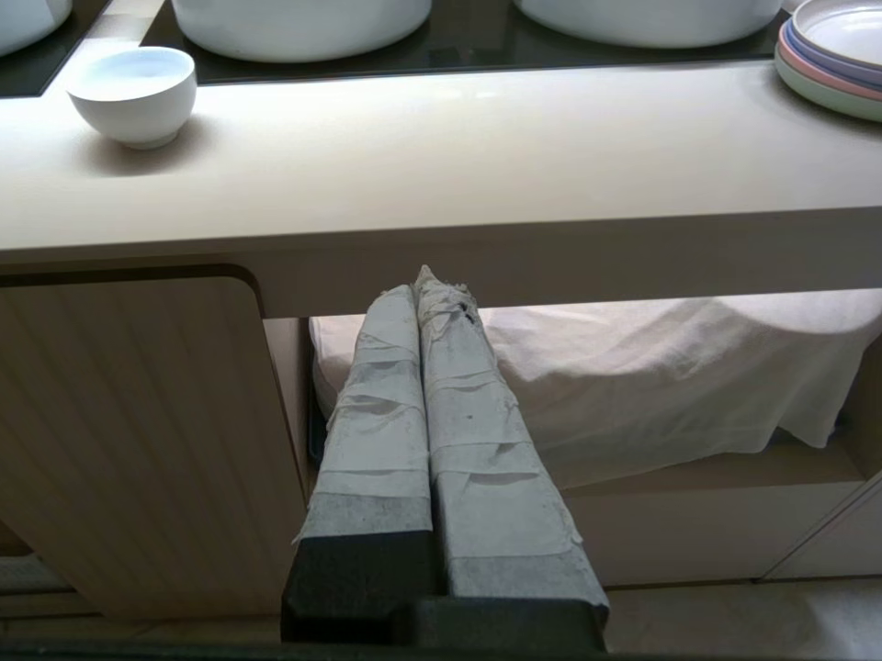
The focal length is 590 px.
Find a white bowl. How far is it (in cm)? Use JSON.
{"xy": [281, 30], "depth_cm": 61.5}
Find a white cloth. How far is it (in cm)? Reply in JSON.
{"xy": [657, 384], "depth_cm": 74.8}
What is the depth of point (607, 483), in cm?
84.4
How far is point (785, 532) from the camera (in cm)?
97.6
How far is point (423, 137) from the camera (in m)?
0.541
